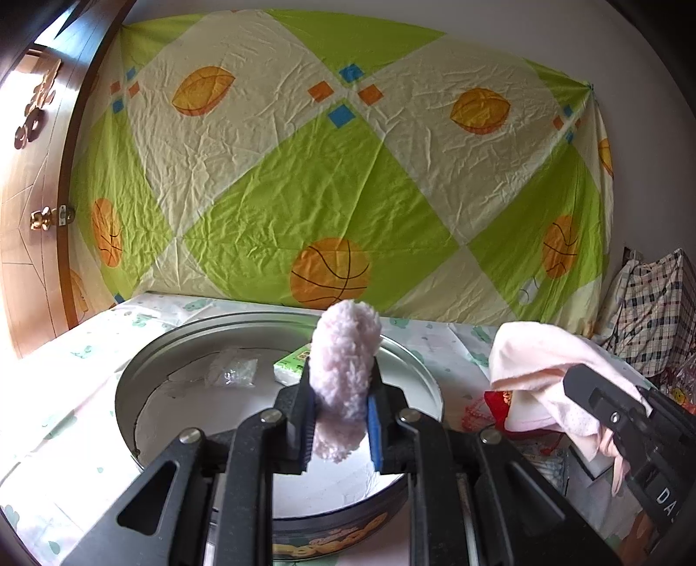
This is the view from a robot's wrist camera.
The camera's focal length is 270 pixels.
The fluffy pale pink puff at (346, 341) width? Round it. Use a full sentence. -> The width of the fluffy pale pink puff at (346, 341) is 2 cm.
What's the z-distance of the fluffy pale pink puff at (346, 341) from the camera? Round it. Use a full sentence. -> The camera's distance to the fluffy pale pink puff at (346, 341) comes out to 10 cm.
